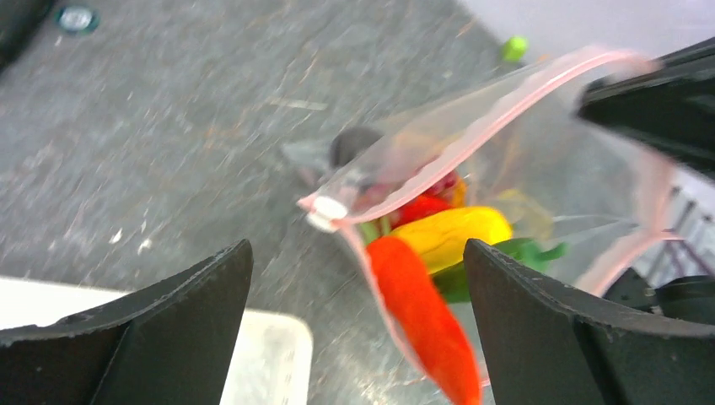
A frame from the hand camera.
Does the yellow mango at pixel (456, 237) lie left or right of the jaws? Right
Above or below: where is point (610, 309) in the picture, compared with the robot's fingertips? Below
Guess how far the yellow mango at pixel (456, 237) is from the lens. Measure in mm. Approx. 267mm
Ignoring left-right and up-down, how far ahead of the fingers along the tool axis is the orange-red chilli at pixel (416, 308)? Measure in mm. Approx. 6mm
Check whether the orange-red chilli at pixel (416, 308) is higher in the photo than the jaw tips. No
